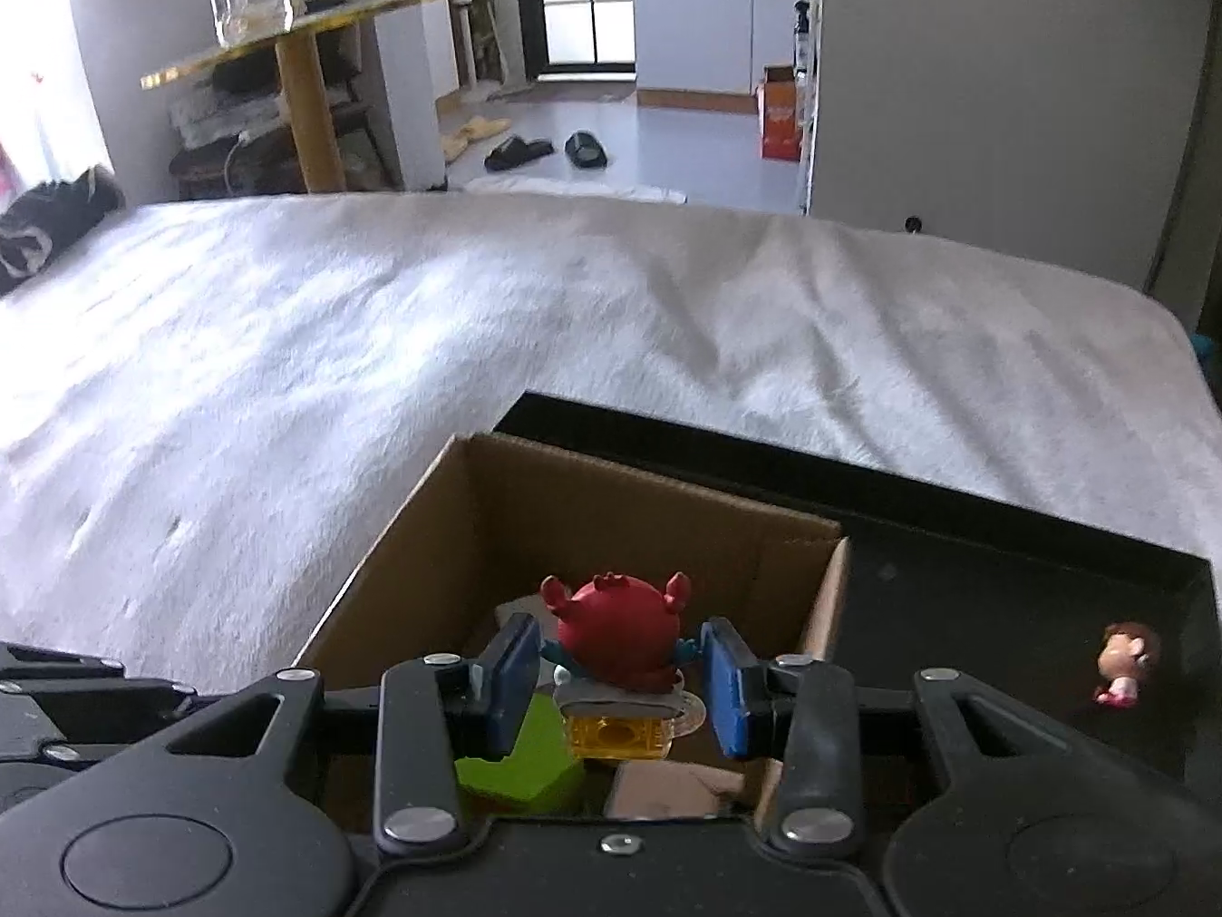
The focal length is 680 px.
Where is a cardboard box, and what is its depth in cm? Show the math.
Position in the image: (655, 504)
Opposite edges: (359, 566), (834, 522)
Size in pixels = √((834 − 359)² + (566 − 522)²) = 477 px
True size ≈ 16.3 cm
Distance = focal length × true size / size in pixels = 680 × 16.3 / 477 = 23.2 cm
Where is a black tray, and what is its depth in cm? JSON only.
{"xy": [1009, 595], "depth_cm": 30.2}
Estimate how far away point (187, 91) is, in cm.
131.8
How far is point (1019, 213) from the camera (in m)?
1.329
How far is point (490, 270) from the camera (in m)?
0.582
